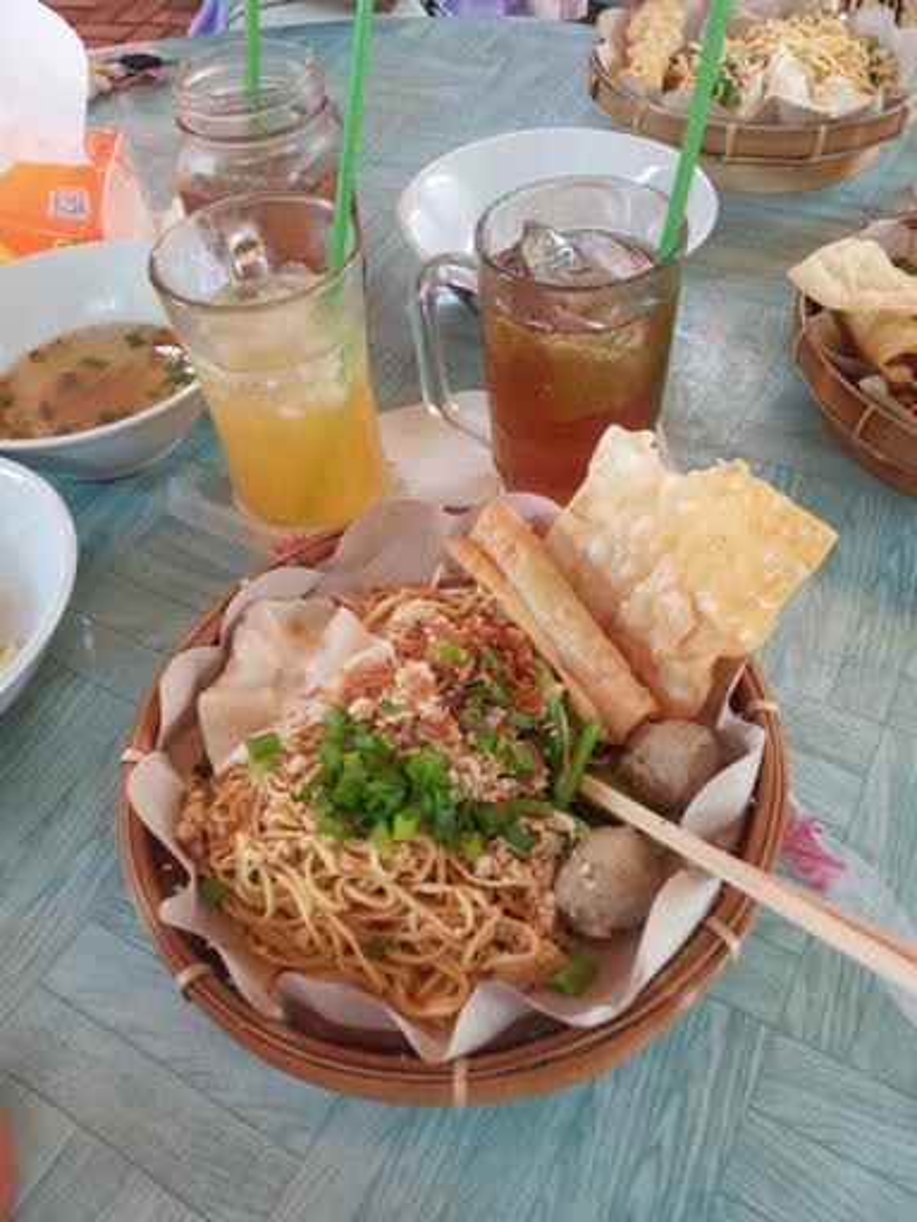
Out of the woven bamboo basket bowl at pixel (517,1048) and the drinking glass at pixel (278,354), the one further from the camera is the drinking glass.
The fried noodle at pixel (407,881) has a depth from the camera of 484 millimeters.
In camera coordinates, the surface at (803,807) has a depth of 531 millimeters.
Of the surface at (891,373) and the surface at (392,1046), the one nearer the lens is the surface at (392,1046).
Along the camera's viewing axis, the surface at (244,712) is 512 millimeters out.
